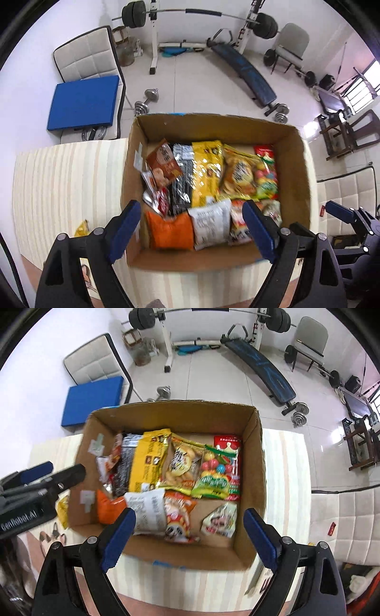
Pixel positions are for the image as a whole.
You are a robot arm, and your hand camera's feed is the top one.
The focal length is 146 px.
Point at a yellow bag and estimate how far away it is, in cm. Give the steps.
Location: (206, 175)
Edges: (206, 204), (208, 141)
Span in pixels = sqrt((208 - 206)^2 + (204 - 141)^2) = 63 px
Real span: about 12.9 cm
Depth = focal length * real span / span in pixels = 146 * 12.9 / 63 = 29.9 cm
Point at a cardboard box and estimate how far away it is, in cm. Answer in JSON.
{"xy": [179, 128], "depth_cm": 26.8}
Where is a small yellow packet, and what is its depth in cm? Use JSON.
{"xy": [82, 229], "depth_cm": 23.7}
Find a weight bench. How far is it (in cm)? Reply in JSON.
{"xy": [245, 73], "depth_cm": 118.3}
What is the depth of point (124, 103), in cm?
114.0
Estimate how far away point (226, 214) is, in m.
0.259
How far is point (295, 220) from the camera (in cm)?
23.9
